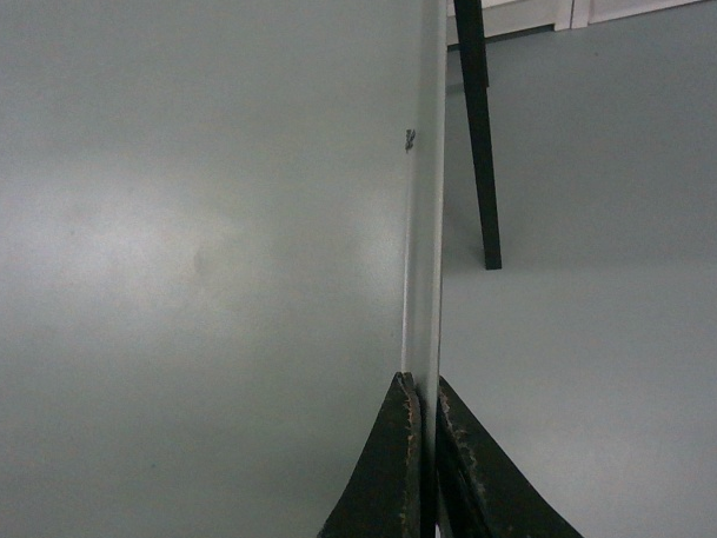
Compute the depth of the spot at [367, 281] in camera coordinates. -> 11.3 cm
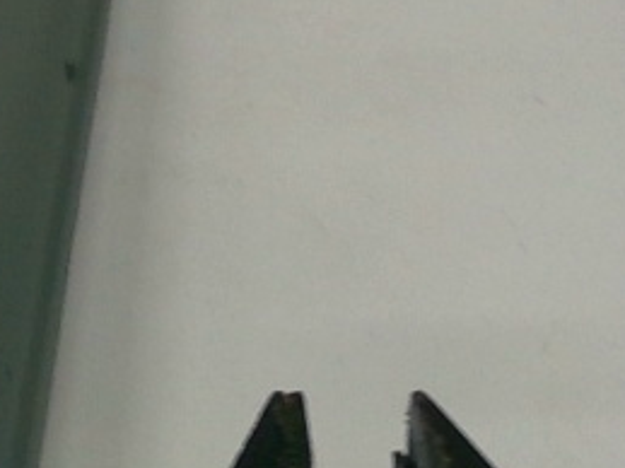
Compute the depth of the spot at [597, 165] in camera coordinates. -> 23.0 cm
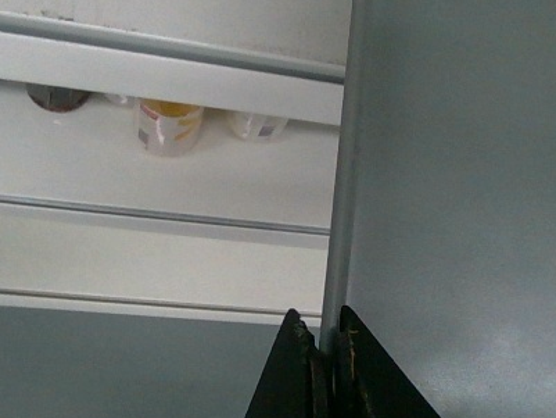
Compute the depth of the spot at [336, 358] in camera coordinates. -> 8.8 cm
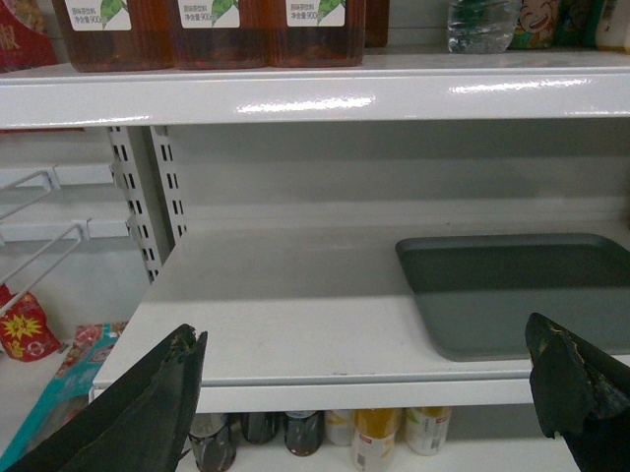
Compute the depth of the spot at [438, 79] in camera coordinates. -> 26.8 cm
